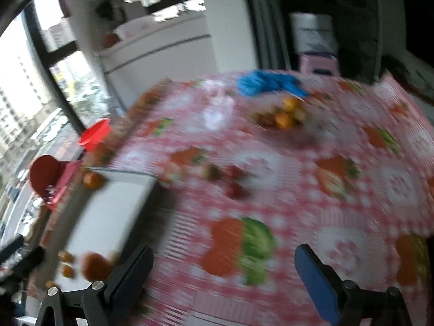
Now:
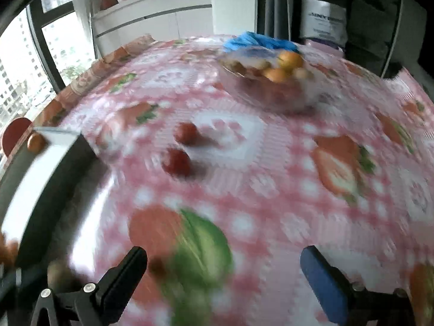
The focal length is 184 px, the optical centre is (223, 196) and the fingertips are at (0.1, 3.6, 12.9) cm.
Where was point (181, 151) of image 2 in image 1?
[235, 183]
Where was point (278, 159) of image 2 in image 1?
[293, 180]
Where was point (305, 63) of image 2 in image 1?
[303, 104]
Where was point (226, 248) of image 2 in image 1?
[271, 235]
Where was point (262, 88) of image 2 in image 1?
[276, 133]
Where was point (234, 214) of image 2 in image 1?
[272, 216]
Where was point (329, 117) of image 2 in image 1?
[324, 142]
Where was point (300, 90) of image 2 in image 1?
[301, 128]
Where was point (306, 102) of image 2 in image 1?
[307, 134]
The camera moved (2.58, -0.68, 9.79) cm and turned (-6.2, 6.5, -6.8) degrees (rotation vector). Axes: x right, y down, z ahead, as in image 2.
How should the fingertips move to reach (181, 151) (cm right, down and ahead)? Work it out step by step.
Same point in image 1: (235, 183)
Lens distortion: small
With the camera's turn undone = (235, 183) rotated by (6.2, -6.5, 6.8) degrees = (217, 163)
Parallax in x = 217 − 181 = 36 px
Pixels from centre = 217 − 223 = -6 px
Depth = (focal length × move right − pixels from centre × move ahead) ÷ parallax = (184 × 2.58 − (-6) × 9.79) ÷ 36 = (474.72 − (-58.74)) ÷ 36 = 533.46 ÷ 36 = 14.8 cm
Right of the camera = (x − centre x) × depth ÷ focal length = (181 − 223) × 14.8 ÷ 184 = -3.4 cm
Down from the camera = (y − centre y) × depth ÷ focal length = (151 − 196) × 14.8 ÷ 184 = -3.6 cm
Offset = (right, down, depth) − fingertips = (-3.4, -3.6, 14.8) − (0.1, 3.6, 12.9) = (-3.5, -7.2, 1.9) cm
Would the fingertips close on that exact spot? no
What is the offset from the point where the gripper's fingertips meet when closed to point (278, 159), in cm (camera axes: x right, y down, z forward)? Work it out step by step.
Same point in image 1: (293, 180)
Lens distortion: small
With the camera's turn undone = (293, 180) rotated by (6.2, -6.5, 6.8) degrees = (273, 168)
Parallax in y = 168 − 159 = 9 px, too small to triangulate
Depth by eye ≈ 15.2 cm
Right of the camera ≈ 4.8 cm
Down from the camera ≈ -3.1 cm
Offset = (right, down, depth) − fingertips = (4.8, -3.1, 15.2) − (0.1, 3.6, 12.9) = (4.7, -6.7, 2.3) cm
Would the fingertips close on that exact spot? no
